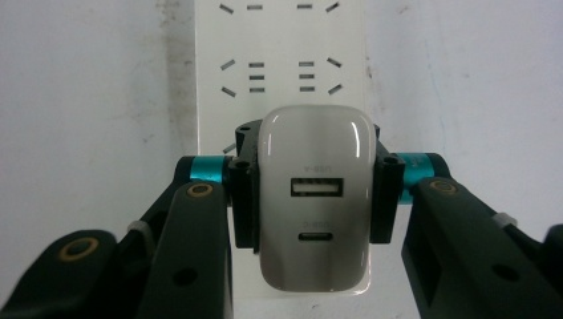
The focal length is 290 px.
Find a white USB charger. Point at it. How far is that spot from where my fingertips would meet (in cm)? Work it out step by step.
Where the fingertips would meet: at (303, 176), depth ≈ 11.2 cm
White USB charger: at (314, 200), depth ≈ 8.8 cm
Ahead = object depth − fingertip depth = 8.8 − 11.2 = -2.4 cm
Right of the fingertips ≈ 0.1 cm
Down from the fingertips ≈ 0.6 cm
Distance = √(ahead² + right² + down²) = √((-2.4)² + 0.1² + 0.6²) = 2.5 cm
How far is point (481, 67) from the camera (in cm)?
17.7
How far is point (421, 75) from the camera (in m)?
0.176
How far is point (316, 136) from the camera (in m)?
0.086
